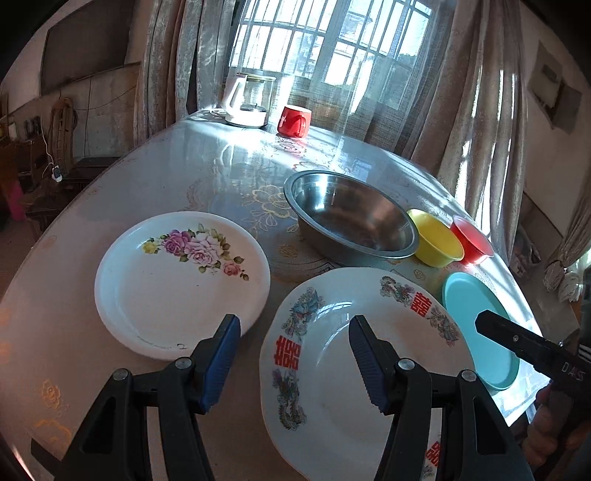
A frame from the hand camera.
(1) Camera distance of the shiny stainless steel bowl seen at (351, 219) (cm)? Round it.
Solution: 32 centimeters.
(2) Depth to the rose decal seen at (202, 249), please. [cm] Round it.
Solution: 21 centimeters.
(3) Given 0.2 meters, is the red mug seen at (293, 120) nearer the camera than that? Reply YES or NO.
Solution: NO.
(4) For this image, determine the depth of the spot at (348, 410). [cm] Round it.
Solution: 14 centimeters.
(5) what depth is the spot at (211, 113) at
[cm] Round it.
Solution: 65 centimeters.
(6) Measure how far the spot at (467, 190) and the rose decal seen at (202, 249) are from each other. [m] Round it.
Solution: 1.18 meters.
